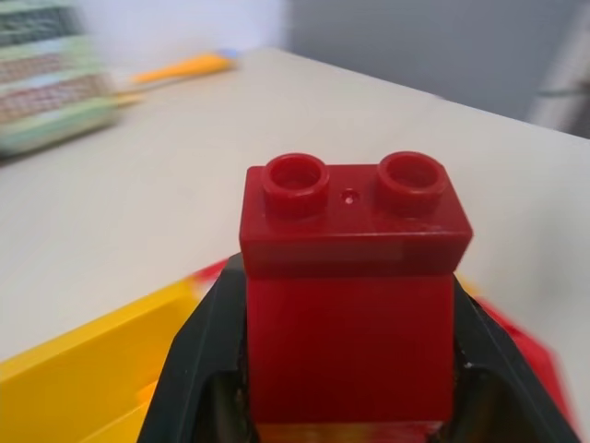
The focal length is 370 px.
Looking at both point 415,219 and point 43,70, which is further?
point 43,70

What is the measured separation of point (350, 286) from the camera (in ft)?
0.20

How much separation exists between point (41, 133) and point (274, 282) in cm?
48.2

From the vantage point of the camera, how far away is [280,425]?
0.06 m

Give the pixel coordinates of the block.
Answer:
(354, 278)

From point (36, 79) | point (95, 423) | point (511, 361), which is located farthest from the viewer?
point (36, 79)

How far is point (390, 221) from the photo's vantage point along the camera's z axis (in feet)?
0.20

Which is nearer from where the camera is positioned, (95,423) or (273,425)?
(273,425)

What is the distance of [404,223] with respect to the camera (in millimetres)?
60

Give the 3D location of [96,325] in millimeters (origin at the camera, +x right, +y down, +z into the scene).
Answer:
(-95, 49, 173)

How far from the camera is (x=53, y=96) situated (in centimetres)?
42.1

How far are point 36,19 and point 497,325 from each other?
51.9 centimetres

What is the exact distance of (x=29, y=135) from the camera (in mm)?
418

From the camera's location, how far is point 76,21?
0.42 metres

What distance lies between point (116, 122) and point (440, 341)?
52.9cm

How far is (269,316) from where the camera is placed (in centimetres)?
6.1

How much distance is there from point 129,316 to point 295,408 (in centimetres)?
14.1

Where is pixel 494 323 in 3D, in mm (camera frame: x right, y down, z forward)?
(37, 18, 66)
